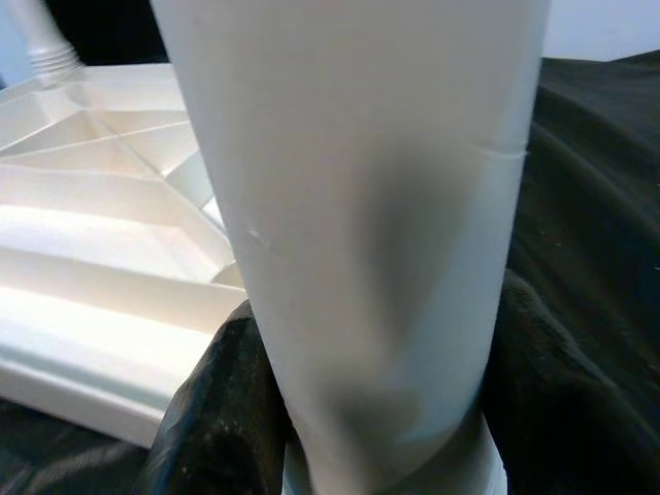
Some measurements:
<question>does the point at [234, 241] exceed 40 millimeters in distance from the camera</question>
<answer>yes</answer>
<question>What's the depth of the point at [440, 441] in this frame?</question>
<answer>The distance from the camera to the point at [440, 441] comes out to 62 millimeters.</answer>
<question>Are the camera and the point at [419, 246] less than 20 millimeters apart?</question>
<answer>no</answer>
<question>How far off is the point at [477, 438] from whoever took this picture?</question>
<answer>In camera coordinates, the point at [477, 438] has a depth of 68 millimeters.</answer>
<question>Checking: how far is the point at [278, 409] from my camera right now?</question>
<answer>Seen from the camera, the point at [278, 409] lies at a depth of 64 millimeters.</answer>
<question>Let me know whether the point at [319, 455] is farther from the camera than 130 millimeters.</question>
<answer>no</answer>
